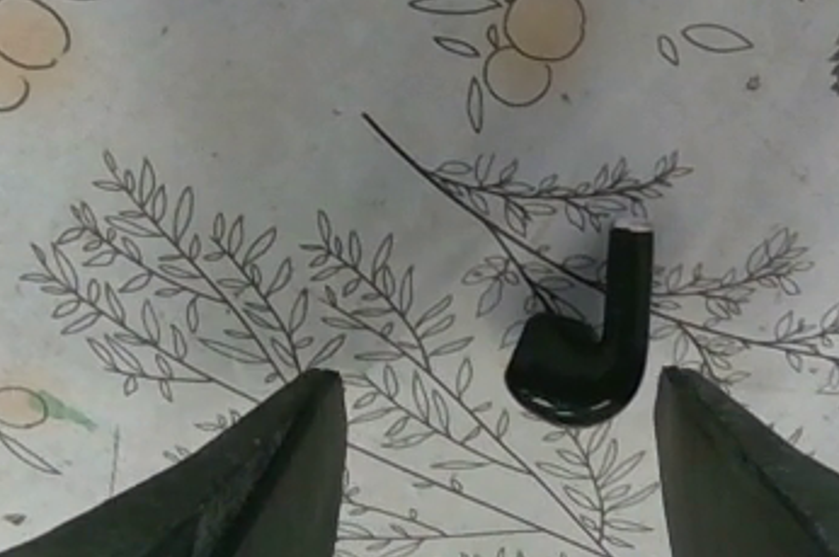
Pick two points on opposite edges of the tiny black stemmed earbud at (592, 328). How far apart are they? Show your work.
True size: about 3.0 cm
Endpoints: (555, 422), (633, 226)
Size in pixels = sqrt((633 - 555)^2 + (422 - 226)^2) = 211 px
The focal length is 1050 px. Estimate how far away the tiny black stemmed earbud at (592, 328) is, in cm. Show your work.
Depth = focal length * true size / size in pixels = 1050 * 3.0 / 211 = 14.9 cm
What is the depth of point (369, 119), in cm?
13.3
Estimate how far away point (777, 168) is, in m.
0.144
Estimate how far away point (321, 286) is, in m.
0.146
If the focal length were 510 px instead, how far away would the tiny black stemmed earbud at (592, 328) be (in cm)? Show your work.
Depth = focal length * true size / size in pixels = 510 * 3.0 / 211 = 7.3 cm
